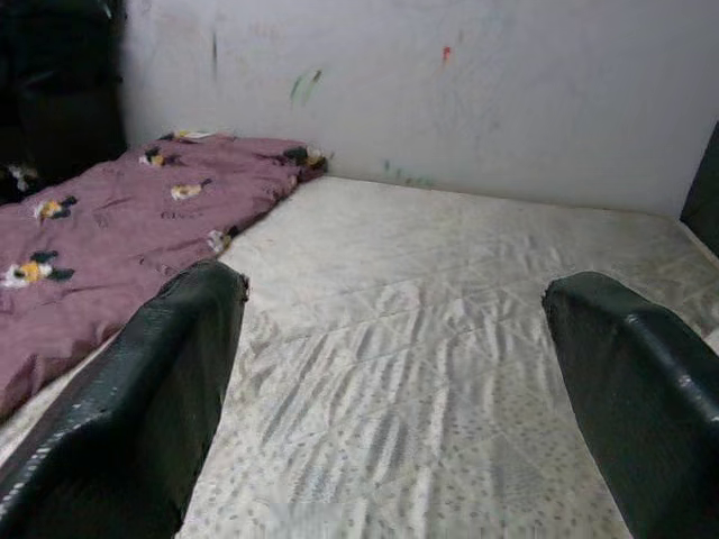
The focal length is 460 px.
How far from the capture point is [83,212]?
113.6 centimetres

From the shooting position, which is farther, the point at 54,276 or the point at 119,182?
the point at 119,182

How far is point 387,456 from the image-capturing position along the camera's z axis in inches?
22.35

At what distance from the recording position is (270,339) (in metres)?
0.76

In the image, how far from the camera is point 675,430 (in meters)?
0.06

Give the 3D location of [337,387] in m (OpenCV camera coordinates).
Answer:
(-0.034, 0.177, 0.668)

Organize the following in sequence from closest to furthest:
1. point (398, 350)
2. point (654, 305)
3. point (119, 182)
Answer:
point (654, 305), point (398, 350), point (119, 182)

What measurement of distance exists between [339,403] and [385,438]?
3.32 inches

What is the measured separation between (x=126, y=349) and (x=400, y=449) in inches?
22.18

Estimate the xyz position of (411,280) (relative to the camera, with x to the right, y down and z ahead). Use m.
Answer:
(0.103, 0.030, 0.942)

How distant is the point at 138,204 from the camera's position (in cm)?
117.6

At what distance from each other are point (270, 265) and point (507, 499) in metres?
0.63

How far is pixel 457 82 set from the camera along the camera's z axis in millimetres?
1307

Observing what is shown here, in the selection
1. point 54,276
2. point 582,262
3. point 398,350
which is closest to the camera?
point 398,350

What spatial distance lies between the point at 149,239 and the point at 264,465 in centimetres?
64.3

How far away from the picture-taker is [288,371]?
696 millimetres

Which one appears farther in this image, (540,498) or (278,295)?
(278,295)

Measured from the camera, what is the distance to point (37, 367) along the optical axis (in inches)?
25.27

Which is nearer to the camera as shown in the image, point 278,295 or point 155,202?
point 278,295

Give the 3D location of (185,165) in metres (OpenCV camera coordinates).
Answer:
(-0.538, -0.306, 1.414)

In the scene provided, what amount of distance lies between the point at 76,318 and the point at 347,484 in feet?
1.72

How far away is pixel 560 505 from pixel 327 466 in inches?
10.54

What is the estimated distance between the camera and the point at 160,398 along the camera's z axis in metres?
0.06
